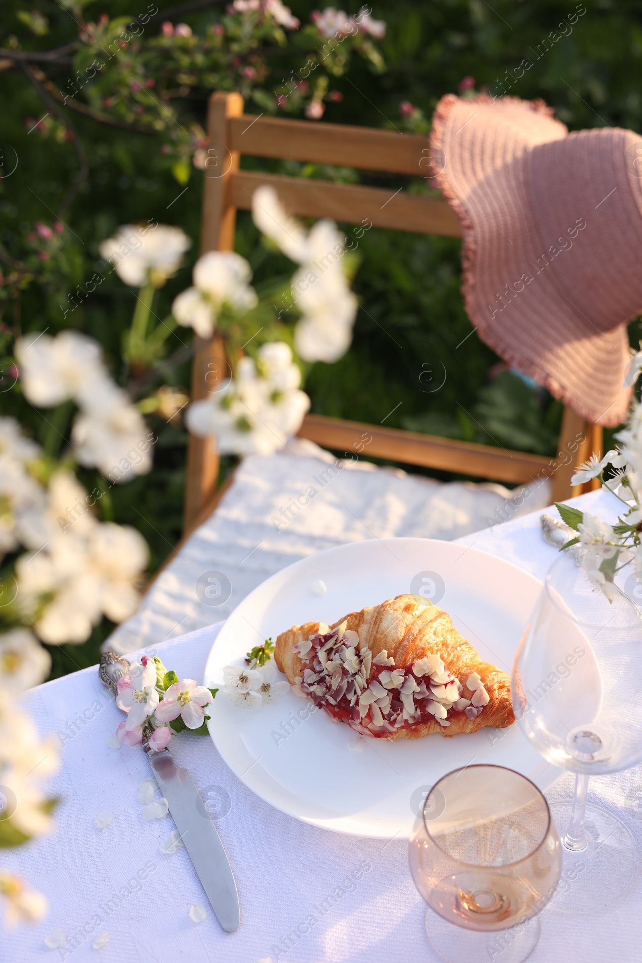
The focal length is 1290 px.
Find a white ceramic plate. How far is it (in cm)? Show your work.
Position in the image: (324, 744)
Opposite edges: (257, 793), (500, 559)
Size in pixels = √((500 - 257)² + (793 - 559)²) = 337 px
Actual size ≈ 23.6 cm
Depth = focal length × actual size / size in pixels = 1290 × 23.6 / 337 = 90.3 cm
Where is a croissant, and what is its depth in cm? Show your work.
Position in the image: (396, 672)
Opposite edges: (276, 647), (509, 695)
Size in pixels = √((509 - 276)² + (695 - 647)²) = 238 px
Actual size ≈ 16.3 cm
Depth = focal length × actual size / size in pixels = 1290 × 16.3 / 238 = 88.3 cm
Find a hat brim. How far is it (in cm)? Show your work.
Position in the image: (538, 248)
Opposite edges: (483, 94), (604, 424)
Size in pixels = √((604 - 483)² + (424 - 94)²) = 351 px
Actual size ≈ 34.0 cm
Depth = focal length × actual size / size in pixels = 1290 × 34.0 / 351 = 125.0 cm
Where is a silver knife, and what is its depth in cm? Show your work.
Position in the image: (187, 816)
Opposite edges: (108, 652), (237, 927)
Size in pixels = √((237 - 108)² + (927 - 652)²) = 304 px
Actual size ≈ 20.2 cm
Depth = focal length × actual size / size in pixels = 1290 × 20.2 / 304 = 85.7 cm
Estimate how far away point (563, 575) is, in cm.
78.5
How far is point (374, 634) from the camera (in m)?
0.89
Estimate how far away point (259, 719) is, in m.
0.90
